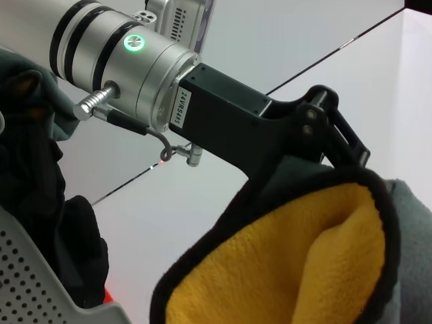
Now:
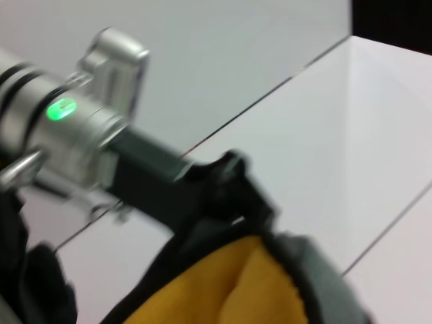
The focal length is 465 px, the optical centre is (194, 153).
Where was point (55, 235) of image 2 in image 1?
[90, 192]
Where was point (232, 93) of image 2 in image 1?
[277, 60]
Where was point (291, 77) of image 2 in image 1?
[339, 48]
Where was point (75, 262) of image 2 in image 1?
[109, 219]
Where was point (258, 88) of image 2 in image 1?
[304, 57]
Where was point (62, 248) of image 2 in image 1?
[96, 206]
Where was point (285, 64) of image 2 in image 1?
[334, 32]
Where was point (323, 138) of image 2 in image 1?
[371, 112]
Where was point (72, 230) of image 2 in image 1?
[106, 188]
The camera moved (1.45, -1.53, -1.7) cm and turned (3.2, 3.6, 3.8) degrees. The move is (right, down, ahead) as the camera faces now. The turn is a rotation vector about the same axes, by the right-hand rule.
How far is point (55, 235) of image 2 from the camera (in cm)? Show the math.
Match in image 1: (90, 192)
Lens distortion: small
Corrected for the turn = (90, 192) rotated by (-3.2, -3.6, -3.8) degrees = (62, 227)
Parallax in y = 227 - 235 = -8 px, too small to triangulate
Estimated depth: about 78.4 cm
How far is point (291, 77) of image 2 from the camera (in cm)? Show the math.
Match in image 1: (339, 48)
Lens distortion: small
Corrected for the turn = (339, 48) rotated by (-3.2, -3.6, -3.8) degrees = (300, 68)
Parallax in x = 300 - 291 = 9 px, too small to triangulate
Estimated depth: about 99.4 cm
